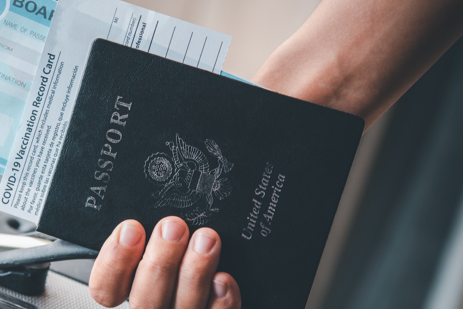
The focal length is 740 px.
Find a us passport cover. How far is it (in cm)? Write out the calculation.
Location: (203, 168)
Opposite edges: (70, 121), (333, 214)
Size in the image = √((333 − 70)² + (214 − 121)²) = 279 px
Actual size ≈ 12.3 cm
Distance from the camera = focal length × actual size ÷ size in the image = 740 × 12.3 ÷ 279 = 32.6 cm
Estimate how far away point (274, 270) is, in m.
0.327
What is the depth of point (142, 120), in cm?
32.6
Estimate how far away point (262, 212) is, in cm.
32.5
